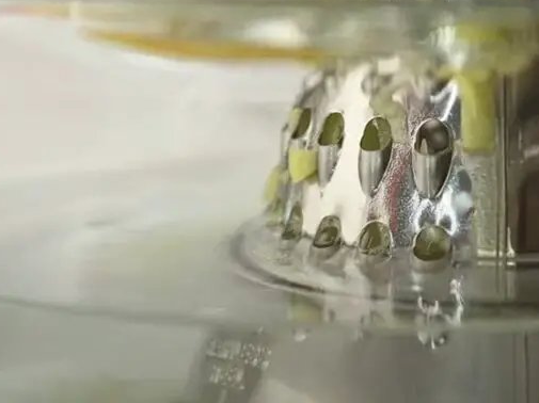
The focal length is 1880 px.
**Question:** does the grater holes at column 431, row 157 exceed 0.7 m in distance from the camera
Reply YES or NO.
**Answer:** NO

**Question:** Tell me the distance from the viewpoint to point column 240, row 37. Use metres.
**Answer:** 0.30 m.

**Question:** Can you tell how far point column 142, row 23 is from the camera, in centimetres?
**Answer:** Its depth is about 30 cm.

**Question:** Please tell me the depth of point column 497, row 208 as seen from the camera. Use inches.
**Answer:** It's roughly 14 in from the lens.

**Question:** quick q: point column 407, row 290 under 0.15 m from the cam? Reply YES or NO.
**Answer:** NO

